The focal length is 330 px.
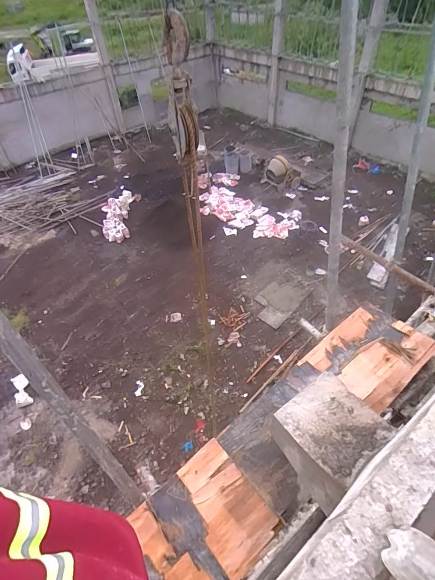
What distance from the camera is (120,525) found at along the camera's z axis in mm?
525

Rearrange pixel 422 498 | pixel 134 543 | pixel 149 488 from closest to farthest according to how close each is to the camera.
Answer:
pixel 134 543, pixel 422 498, pixel 149 488

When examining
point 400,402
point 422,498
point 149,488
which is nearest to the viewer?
point 422,498

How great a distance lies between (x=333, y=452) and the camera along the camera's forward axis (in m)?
0.990

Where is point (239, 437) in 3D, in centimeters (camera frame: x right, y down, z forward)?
(8.9, 60.5, 135.4)

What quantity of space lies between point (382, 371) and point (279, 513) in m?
0.747

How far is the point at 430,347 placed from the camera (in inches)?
60.27

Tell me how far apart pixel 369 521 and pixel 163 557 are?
0.834 m

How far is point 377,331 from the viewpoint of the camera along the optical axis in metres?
1.637

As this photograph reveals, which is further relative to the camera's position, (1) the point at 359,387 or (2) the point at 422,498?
(1) the point at 359,387

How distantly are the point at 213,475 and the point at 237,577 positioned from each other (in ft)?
1.001

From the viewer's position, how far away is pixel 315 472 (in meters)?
1.037

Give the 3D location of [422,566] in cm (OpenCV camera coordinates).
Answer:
(32.9, 44.4, 53.1)

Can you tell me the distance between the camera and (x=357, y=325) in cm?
166.1

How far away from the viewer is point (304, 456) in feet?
3.371

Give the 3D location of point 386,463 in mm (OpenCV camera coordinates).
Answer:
(356, 366, 697)

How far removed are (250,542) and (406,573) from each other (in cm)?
75.2

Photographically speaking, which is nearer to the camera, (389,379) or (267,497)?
(267,497)

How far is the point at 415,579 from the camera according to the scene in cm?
53.1

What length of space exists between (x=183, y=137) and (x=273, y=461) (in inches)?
46.69

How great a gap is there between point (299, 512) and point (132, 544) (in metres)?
0.874

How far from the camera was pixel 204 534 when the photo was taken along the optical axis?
3.815ft

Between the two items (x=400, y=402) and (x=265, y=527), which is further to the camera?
(x=400, y=402)
